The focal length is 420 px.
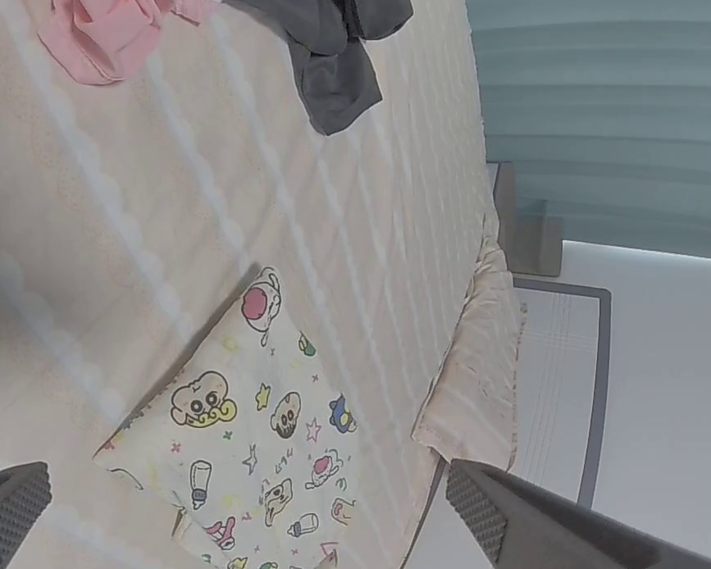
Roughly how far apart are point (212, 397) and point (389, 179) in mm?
419

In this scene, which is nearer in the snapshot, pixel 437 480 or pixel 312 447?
pixel 312 447

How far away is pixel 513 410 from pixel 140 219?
127.4 centimetres

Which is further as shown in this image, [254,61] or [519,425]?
[519,425]

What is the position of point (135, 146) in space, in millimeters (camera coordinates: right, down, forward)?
(-132, -86, 229)

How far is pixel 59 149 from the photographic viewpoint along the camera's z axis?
0.183 m

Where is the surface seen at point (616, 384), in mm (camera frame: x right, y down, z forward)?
(854, 321, 1311)

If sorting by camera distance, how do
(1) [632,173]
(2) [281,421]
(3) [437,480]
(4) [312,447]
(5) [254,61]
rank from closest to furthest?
(5) [254,61]
(2) [281,421]
(4) [312,447]
(3) [437,480]
(1) [632,173]

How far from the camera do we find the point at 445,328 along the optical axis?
102.9 centimetres

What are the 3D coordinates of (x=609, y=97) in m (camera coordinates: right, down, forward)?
(0.916, -0.624, 1.353)

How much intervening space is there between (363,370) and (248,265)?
312mm

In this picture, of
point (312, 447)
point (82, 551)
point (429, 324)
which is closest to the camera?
point (82, 551)

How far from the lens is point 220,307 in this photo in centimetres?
32.0

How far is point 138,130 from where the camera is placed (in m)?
0.230

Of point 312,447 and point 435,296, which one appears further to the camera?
point 435,296

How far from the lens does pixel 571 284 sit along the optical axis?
163.8 centimetres

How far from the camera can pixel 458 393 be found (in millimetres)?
999

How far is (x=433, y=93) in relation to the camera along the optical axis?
0.774m

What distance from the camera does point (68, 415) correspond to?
0.683 ft

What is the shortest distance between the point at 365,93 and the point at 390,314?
343 millimetres

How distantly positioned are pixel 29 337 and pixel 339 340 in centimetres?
37.7

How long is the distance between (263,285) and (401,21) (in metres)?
0.306

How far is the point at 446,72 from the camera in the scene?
0.864 m
